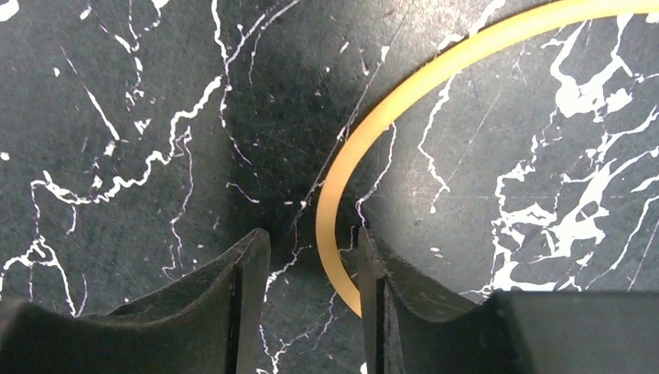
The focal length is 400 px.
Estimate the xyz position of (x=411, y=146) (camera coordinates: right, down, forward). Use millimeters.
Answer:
(28, -14, 136)

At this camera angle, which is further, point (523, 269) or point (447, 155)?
point (523, 269)

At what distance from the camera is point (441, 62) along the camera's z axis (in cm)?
12.0

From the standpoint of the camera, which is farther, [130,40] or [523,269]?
[523,269]

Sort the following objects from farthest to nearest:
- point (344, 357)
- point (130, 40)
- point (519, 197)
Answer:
point (344, 357) > point (519, 197) > point (130, 40)

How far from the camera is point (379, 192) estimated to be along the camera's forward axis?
14.4 centimetres

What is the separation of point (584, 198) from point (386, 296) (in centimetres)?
10.4

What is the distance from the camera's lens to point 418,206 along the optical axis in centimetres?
14.6

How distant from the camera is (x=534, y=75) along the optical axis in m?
0.13

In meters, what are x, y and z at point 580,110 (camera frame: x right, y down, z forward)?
(0.083, -0.025, 0.130)

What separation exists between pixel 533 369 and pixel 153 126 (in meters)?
0.13

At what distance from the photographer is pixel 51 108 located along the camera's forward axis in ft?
0.43

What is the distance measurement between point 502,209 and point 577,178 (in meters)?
0.03

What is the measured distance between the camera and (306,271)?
159mm

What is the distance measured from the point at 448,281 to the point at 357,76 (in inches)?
3.55

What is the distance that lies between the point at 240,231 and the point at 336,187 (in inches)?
1.64

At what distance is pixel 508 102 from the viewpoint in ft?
0.42

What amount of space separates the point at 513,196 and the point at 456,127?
0.04 m

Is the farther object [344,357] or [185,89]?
[344,357]

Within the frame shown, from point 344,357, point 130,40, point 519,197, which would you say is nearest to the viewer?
point 130,40

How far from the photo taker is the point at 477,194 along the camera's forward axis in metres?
0.14

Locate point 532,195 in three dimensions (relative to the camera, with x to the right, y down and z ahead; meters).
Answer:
(0.074, 0.003, 0.144)

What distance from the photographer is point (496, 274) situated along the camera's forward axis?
0.16 meters
